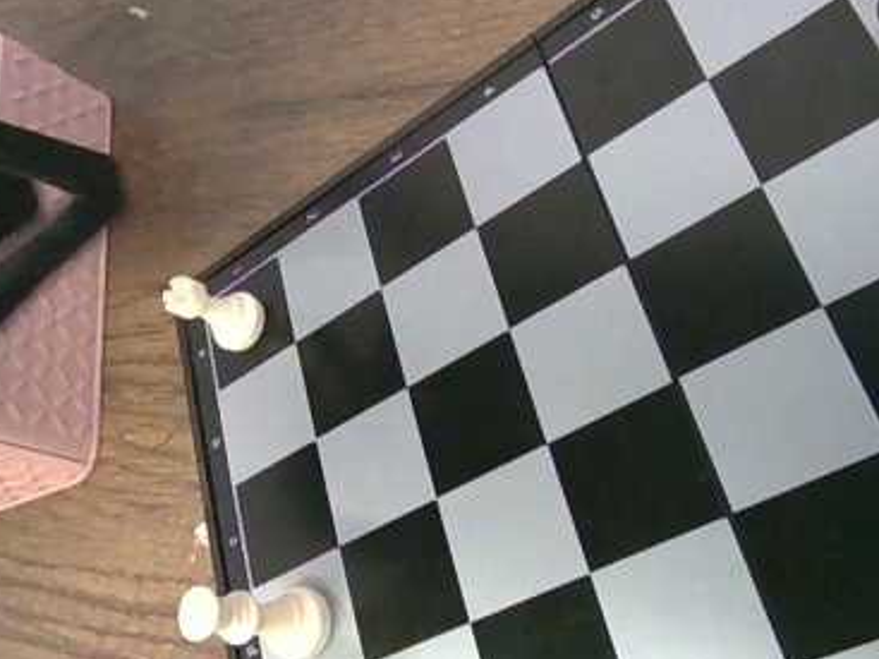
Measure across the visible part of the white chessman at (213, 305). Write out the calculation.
Actual span ≈ 3.0 cm
Opposite edges: (173, 278), (258, 336)
Apparent span = √((258 − 173)² + (336 − 278)²) = 103 px
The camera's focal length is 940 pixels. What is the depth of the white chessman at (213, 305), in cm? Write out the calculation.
Distance from the camera = focal length × actual span / apparent span = 940 × 3.0 / 103 = 27.4 cm
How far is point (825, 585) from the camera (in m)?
0.174
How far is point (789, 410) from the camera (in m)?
0.184
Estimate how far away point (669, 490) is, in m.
0.195
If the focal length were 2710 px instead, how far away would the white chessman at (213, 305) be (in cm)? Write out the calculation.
Distance from the camera = focal length × actual span / apparent span = 2710 × 3.0 / 103 = 78.9 cm
